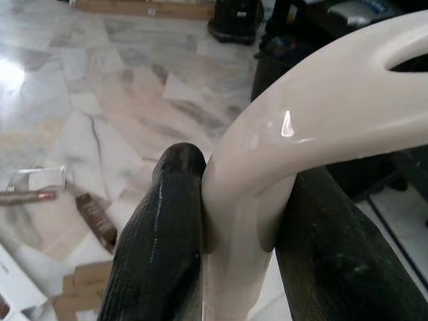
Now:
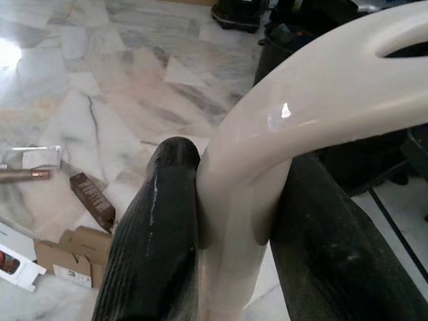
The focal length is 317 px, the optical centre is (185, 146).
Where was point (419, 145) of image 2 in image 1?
[409, 155]
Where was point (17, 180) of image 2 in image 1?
[24, 201]
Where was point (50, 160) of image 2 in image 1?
[55, 181]
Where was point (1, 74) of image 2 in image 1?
[7, 98]
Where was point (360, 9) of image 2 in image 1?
[349, 22]
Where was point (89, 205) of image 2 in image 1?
[93, 225]
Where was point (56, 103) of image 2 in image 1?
[60, 125]
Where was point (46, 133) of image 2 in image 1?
[51, 154]
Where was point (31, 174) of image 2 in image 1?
[38, 195]
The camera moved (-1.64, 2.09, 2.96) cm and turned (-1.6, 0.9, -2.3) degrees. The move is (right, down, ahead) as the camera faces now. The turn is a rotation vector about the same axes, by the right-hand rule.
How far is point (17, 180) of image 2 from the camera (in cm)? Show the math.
In image 1: (24, 201)
Lens distortion: small
Without the rotation = (24, 201) rotated by (1.6, -0.9, 2.3) degrees = (16, 186)
Parallax in y = 186 - 180 = 6 px, too small to triangulate
Depth ~ 88.0 cm
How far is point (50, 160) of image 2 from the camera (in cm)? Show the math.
In image 1: (55, 181)
Lens distortion: small
Without the rotation = (55, 181) rotated by (1.6, -0.9, 2.3) degrees = (48, 167)
Parallax in y = 167 - 160 = 7 px, too small to triangulate
Depth ~ 95.1 cm
